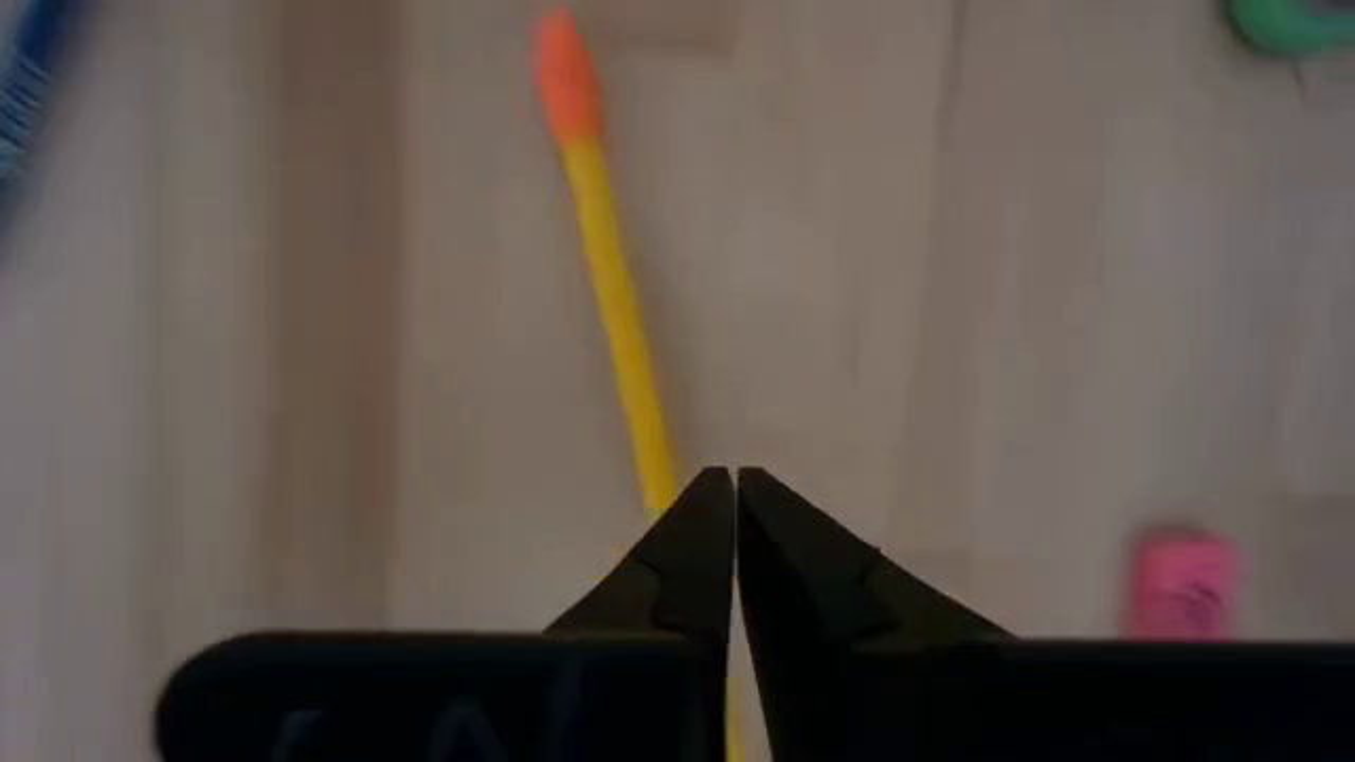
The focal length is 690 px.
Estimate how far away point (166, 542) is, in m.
0.146
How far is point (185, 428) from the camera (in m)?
0.144
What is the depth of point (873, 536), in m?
0.158
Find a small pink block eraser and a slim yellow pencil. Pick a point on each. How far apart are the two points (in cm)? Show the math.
Small pink block eraser: at (1182, 583), depth ≈ 16.2 cm
Slim yellow pencil: at (615, 307), depth ≈ 14.4 cm
Difference in the image plane ≈ 14.8 cm
Depth difference = 16.2 - 14.4 = 1.8 cm
Distance = √(difference in the image plane² + depth difference²) = √(14.8² + 1.8²) = 14.9 cm
